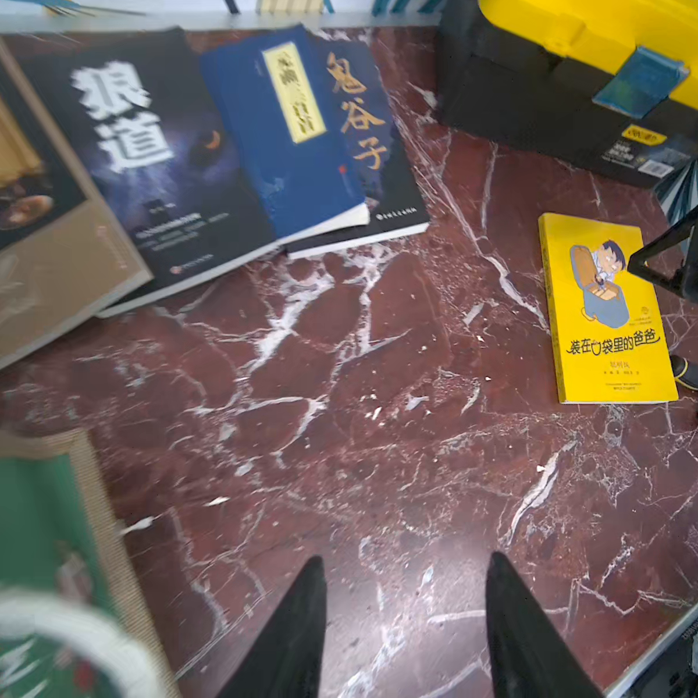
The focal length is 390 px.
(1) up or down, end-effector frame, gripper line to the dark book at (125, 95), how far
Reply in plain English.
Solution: Looking through the wrist camera, the vertical separation between the gripper's forward line and the dark book at (125, 95) is 11.7 centimeters up.
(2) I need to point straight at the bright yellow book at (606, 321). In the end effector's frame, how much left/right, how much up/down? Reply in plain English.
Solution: The in-plane displacement from the gripper axis to the bright yellow book at (606, 321) amounts to 23.4 centimeters right and 9.1 centimeters down.
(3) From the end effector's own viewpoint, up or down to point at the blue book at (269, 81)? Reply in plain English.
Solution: From the wrist cam's viewpoint, getting the tool on the blue book at (269, 81) means going up.
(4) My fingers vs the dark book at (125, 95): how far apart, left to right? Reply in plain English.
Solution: To line the gripper up with the dark book at (125, 95), it needs to move 23.6 centimeters left.
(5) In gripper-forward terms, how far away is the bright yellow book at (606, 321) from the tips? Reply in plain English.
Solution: The forward distance from the fingertips along the gripper's axis to the bright yellow book at (606, 321) is 35.5 centimeters.
